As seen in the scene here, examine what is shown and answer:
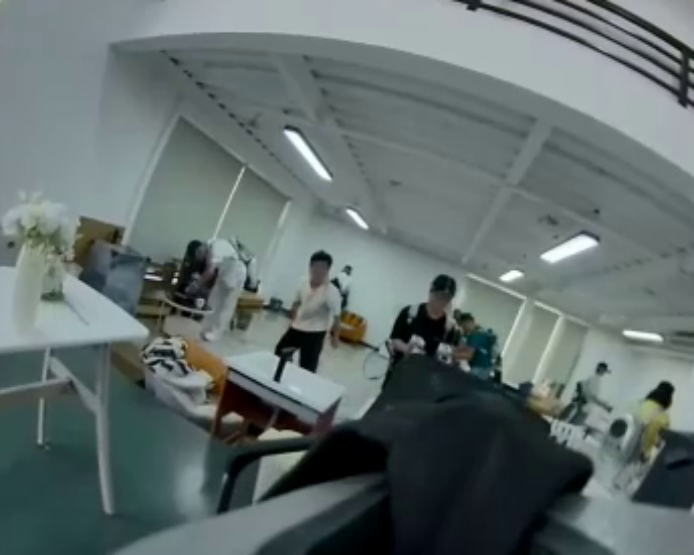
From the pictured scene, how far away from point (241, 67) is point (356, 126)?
4.274 ft

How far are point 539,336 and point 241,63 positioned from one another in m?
6.079

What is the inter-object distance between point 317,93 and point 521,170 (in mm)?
1933

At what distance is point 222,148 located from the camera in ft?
14.875

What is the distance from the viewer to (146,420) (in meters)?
1.482

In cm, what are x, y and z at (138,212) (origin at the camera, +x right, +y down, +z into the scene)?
(-270.2, -87.1, 373.3)

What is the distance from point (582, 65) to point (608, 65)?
0.586 ft

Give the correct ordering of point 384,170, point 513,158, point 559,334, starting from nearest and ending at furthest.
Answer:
point 513,158 → point 384,170 → point 559,334

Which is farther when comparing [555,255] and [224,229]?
[224,229]

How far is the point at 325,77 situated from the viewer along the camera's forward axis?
247.9 centimetres

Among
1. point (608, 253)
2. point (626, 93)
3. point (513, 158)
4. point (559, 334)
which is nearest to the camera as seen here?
point (626, 93)

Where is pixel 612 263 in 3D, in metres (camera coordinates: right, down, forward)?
(3.323, -0.284, 2.999)

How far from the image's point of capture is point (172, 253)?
4.520m

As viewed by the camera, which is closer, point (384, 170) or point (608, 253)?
point (608, 253)

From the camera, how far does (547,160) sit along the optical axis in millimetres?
2097

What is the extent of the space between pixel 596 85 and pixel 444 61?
0.835 metres

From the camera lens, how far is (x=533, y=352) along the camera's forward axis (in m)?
4.953

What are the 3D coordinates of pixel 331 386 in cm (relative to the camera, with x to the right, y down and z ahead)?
(-10.3, 64.0, 174.4)

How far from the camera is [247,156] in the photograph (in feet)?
16.147

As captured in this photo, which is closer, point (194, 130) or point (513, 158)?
point (513, 158)

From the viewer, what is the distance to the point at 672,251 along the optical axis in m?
1.980

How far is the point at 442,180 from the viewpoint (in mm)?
3447

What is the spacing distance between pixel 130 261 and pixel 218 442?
8.456 ft
